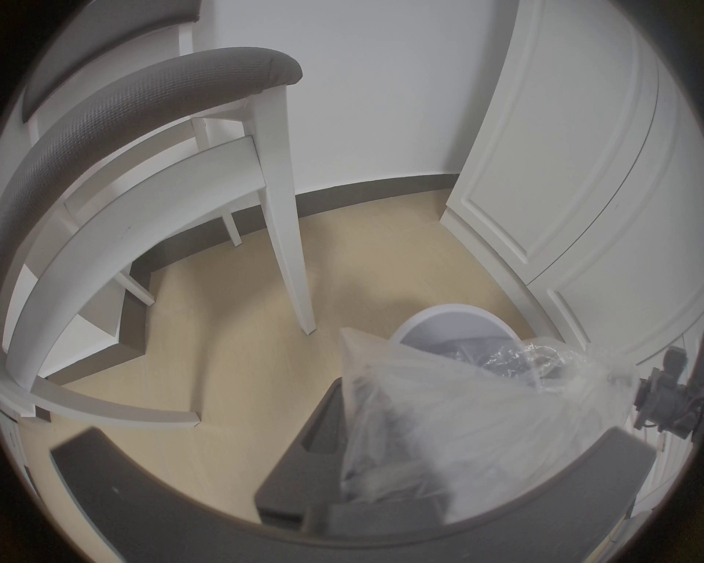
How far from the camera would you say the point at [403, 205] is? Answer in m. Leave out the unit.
0.747

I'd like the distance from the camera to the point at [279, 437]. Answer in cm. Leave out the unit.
28.9

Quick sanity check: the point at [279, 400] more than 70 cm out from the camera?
No.

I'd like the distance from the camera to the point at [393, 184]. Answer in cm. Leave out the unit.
71.6

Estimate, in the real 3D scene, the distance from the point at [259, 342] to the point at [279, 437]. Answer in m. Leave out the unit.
0.205

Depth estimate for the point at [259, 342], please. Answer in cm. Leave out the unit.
39.1

